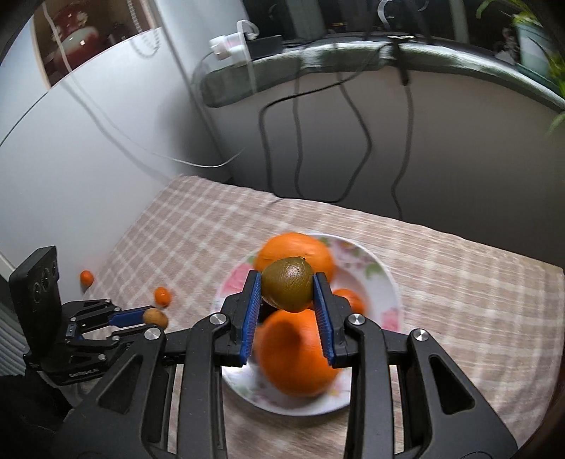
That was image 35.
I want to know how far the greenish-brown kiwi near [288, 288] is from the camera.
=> In camera coordinates, the greenish-brown kiwi near [288, 288] has a depth of 11.5 centimetres.
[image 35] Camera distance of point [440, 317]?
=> Point [440, 317] lies at roughly 15.8 centimetres from the camera.
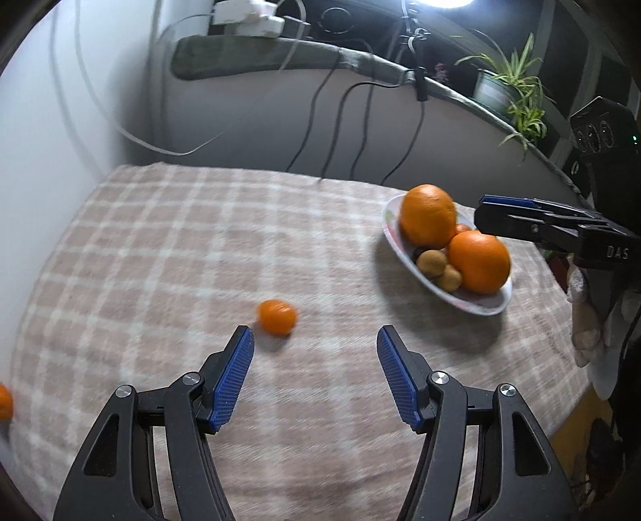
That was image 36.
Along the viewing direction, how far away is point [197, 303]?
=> Point [197, 303] sits 17.1 centimetres from the camera.
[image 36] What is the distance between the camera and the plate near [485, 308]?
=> The camera's distance to the plate near [485, 308] comes out to 19.4 centimetres.
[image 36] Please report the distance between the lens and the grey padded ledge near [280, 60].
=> The camera's distance to the grey padded ledge near [280, 60] comes out to 29.4 centimetres.
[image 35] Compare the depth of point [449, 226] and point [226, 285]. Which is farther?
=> Measured from the camera, the farther of point [449, 226] and point [226, 285] is point [449, 226].
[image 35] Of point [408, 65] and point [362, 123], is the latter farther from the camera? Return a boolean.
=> true
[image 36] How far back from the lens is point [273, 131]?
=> The camera's distance to point [273, 131] comes out to 39.9 centimetres.
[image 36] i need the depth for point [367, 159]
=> From the look of it, point [367, 159] is 46.0 centimetres from the camera.
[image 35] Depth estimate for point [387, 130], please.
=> In camera coordinates, point [387, 130] has a depth of 29.3 centimetres.
